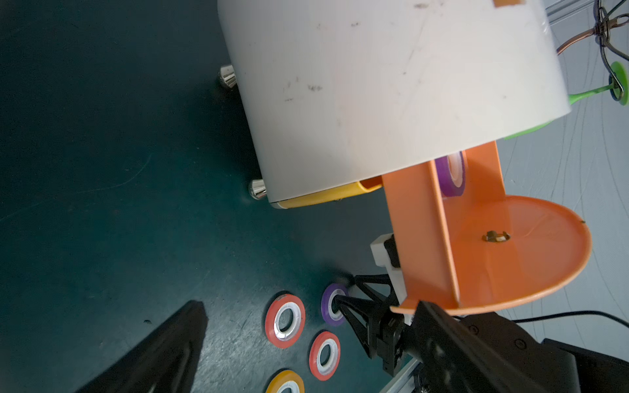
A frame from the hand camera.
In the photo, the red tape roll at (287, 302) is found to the left of the gripper.
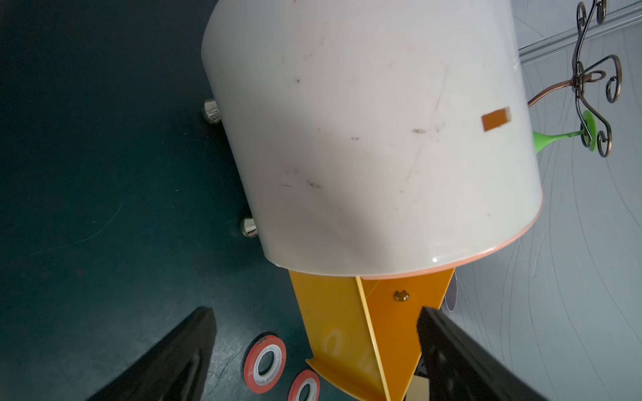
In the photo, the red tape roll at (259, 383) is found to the left of the gripper.
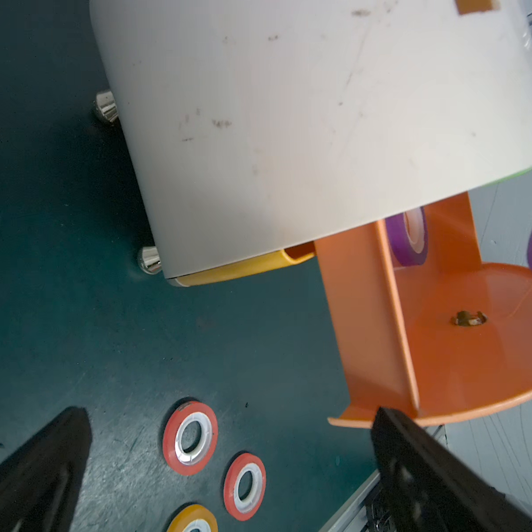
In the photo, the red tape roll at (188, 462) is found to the left of the gripper.
